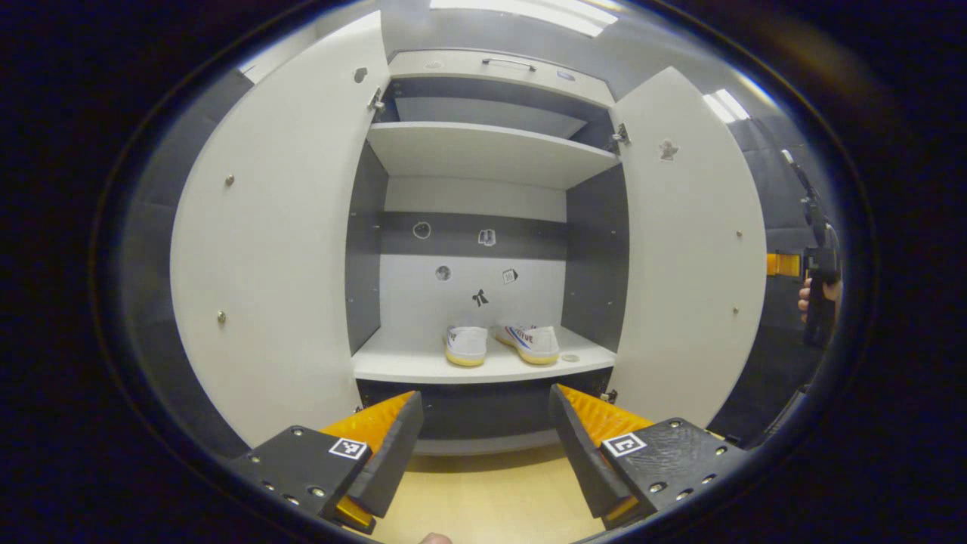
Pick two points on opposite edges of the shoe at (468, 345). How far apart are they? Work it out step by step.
Physical size ≈ 7.1 cm
Endpoints: (446, 344), (485, 347)
Size in pixels = sqrt((485 - 446)^2 + (347 - 344)^2) = 39 px
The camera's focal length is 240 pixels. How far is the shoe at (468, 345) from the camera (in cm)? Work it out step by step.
Depth = focal length * physical size / size in pixels = 240 * 7.1 / 39 = 43.7 cm
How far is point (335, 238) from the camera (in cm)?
30.7
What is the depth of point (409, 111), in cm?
46.2
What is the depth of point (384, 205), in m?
0.59
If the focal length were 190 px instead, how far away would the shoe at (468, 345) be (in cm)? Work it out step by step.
Depth = focal length * physical size / size in pixels = 190 * 7.1 / 39 = 34.6 cm
